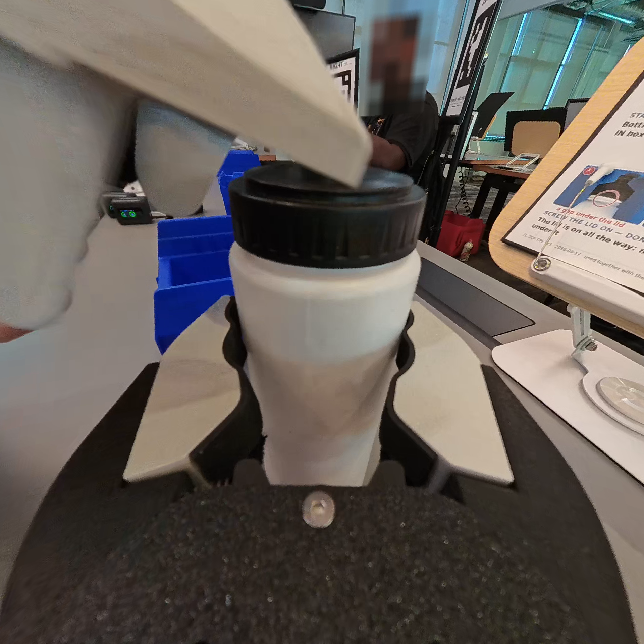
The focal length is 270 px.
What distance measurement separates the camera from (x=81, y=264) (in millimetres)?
483

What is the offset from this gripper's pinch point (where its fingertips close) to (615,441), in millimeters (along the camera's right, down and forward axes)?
(262, 117, 98)

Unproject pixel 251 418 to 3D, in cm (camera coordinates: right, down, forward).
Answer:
(-1.9, 2.6, 7.4)

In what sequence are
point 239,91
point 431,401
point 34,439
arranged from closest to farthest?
point 239,91 → point 431,401 → point 34,439

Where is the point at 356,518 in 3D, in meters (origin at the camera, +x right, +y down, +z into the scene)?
(0.006, 0.035, 0.048)

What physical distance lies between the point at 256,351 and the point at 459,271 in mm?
532

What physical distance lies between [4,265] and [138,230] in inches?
29.60

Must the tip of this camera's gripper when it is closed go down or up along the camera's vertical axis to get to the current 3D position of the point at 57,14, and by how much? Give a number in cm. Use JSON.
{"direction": "up", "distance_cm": 1.9}

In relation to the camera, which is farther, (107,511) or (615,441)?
(615,441)

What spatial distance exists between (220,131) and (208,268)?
0.345m

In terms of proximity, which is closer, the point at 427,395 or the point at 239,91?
the point at 239,91

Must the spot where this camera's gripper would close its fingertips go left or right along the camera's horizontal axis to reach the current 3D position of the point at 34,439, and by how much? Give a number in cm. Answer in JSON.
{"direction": "left", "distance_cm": 23.6}

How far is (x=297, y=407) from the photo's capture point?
10.8cm

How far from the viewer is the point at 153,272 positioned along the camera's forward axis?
1.543 ft

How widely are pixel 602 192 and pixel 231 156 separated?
88.1 centimetres

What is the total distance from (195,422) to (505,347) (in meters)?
0.378

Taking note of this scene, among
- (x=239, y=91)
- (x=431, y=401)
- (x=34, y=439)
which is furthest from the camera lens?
(x=34, y=439)

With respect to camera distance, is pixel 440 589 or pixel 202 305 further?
pixel 202 305

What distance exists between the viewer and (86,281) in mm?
432

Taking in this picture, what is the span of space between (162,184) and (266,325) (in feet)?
0.270

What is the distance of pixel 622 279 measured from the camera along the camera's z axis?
197 millimetres

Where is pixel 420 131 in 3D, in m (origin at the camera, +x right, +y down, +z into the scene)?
(0.395, -0.762, 1.084)

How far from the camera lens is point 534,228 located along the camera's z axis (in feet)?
0.817

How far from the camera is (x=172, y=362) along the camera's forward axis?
8.6 cm

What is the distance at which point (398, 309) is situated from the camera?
9.0cm

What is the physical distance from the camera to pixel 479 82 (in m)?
0.776

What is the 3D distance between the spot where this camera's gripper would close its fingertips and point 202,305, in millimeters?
158
